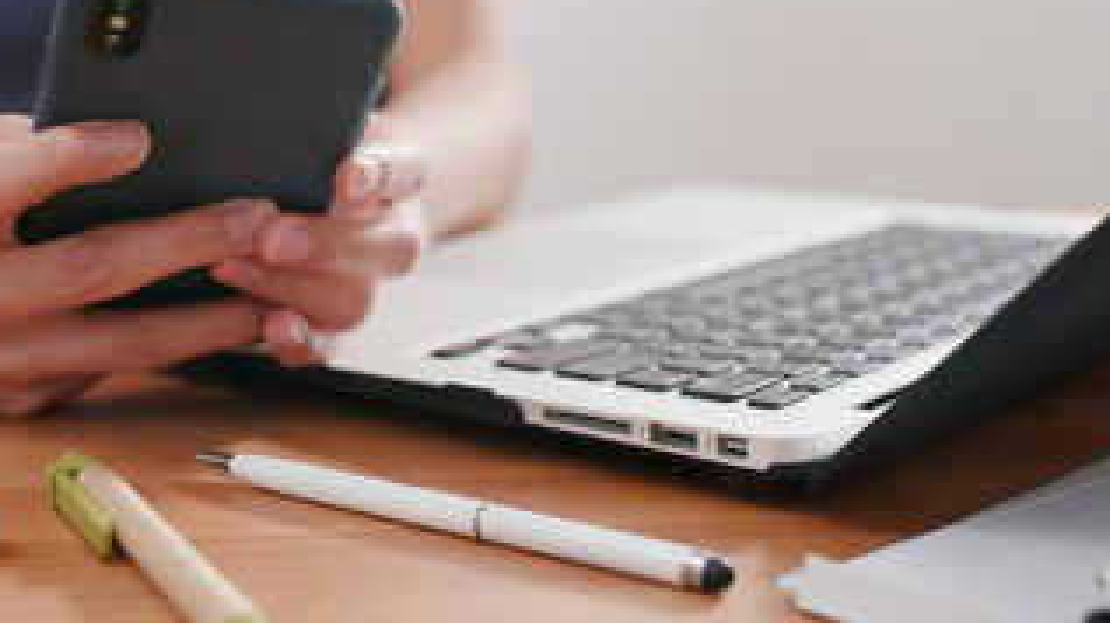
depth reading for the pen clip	18.1 in
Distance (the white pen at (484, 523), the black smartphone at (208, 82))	4.6 in
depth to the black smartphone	19.1 in
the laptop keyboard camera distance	22.5 in
